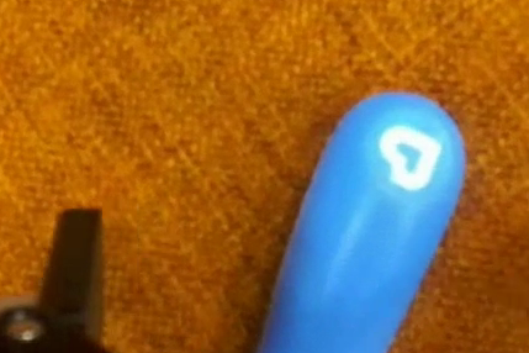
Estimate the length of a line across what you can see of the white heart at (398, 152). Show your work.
Real size ≈ 1.0 cm
Edges: (378, 143), (435, 171)
Apparent size = sqrt((435 - 378)^2 + (171 - 143)^2) = 64 px
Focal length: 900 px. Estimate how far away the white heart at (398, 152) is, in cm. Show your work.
Depth = focal length * real size / apparent size = 900 * 1.0 / 64 = 14.1 cm
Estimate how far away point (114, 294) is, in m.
0.16
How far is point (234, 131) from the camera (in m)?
0.17
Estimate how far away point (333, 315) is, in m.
0.14
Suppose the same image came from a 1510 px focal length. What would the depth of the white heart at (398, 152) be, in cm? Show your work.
Depth = focal length * real size / apparent size = 1510 * 1.0 / 64 = 23.6 cm
